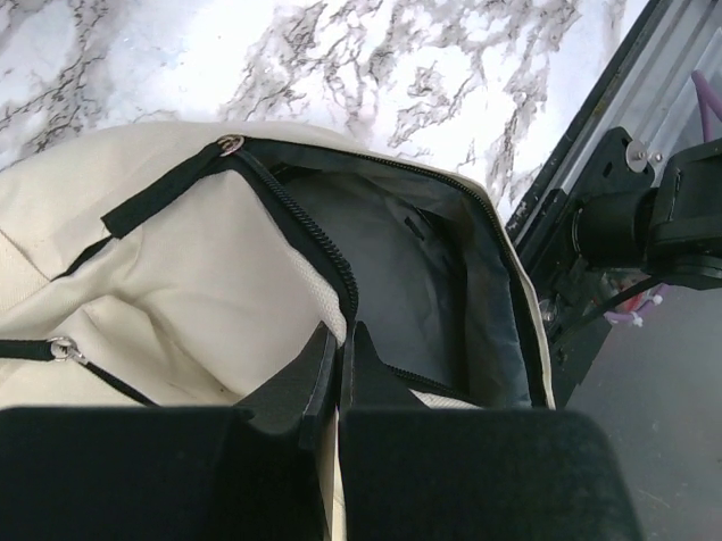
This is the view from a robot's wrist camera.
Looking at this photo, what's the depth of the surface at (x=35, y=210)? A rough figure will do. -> 21 cm
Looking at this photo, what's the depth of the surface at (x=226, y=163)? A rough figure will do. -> 17 cm
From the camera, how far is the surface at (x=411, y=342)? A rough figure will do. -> 26 cm
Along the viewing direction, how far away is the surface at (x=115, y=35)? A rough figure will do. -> 24 cm
